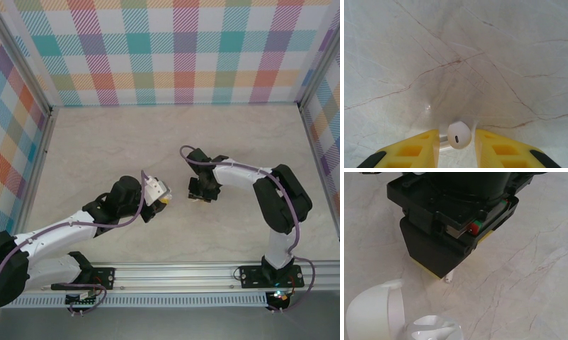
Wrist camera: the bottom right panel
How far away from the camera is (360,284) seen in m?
0.243

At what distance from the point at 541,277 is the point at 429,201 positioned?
150 millimetres

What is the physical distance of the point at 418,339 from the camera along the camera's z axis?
6.9 cm

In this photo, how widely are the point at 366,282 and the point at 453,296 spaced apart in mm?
89

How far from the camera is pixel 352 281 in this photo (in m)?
0.245

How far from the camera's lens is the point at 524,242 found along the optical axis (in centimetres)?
28.0

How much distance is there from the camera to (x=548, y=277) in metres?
0.255

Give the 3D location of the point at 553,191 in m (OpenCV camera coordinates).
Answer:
(0.122, -0.080, 0.329)

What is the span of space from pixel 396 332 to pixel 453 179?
115mm

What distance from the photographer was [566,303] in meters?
0.240

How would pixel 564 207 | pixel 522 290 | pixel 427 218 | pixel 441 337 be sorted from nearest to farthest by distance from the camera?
pixel 441 337, pixel 427 218, pixel 522 290, pixel 564 207

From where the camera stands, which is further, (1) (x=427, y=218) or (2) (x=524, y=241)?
(2) (x=524, y=241)

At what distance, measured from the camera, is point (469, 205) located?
0.164 metres

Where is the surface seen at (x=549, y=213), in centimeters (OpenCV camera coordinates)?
(10.9, -5.0, 30.7)

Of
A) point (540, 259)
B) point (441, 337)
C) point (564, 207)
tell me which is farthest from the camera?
point (564, 207)

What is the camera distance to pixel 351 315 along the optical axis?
65mm

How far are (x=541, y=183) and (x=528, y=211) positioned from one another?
5.5 centimetres

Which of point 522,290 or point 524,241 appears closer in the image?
point 522,290

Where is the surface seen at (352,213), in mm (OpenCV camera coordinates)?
(-127, -52, 298)

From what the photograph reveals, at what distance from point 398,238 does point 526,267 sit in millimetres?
142

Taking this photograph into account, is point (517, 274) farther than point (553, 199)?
No

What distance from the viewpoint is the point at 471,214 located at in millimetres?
159

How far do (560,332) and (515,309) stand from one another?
0.139 ft
